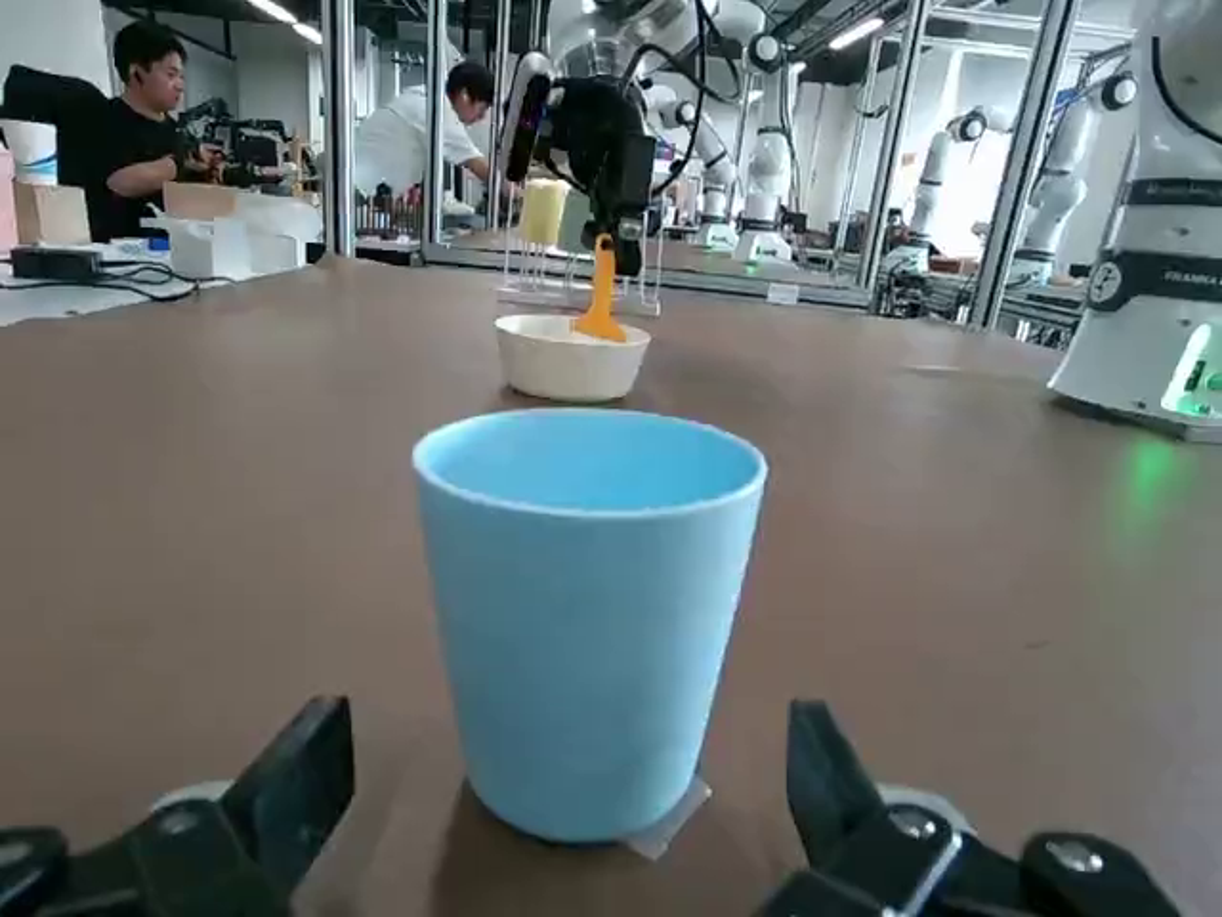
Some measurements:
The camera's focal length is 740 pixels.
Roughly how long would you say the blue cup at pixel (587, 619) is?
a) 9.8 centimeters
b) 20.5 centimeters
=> a) 9.8 centimeters
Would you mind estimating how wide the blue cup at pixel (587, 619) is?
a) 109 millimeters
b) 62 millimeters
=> b) 62 millimeters
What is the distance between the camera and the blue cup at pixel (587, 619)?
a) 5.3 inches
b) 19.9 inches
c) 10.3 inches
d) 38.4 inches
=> a) 5.3 inches
